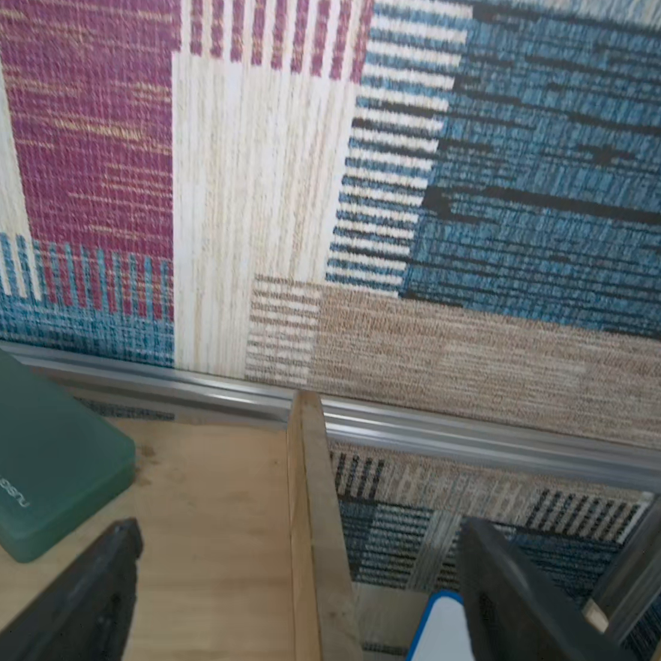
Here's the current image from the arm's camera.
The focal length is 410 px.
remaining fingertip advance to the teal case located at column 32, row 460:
0.10 m
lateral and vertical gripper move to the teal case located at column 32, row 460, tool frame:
Left 0.15 m, down 0.08 m
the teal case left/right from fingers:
Left 0.15 m
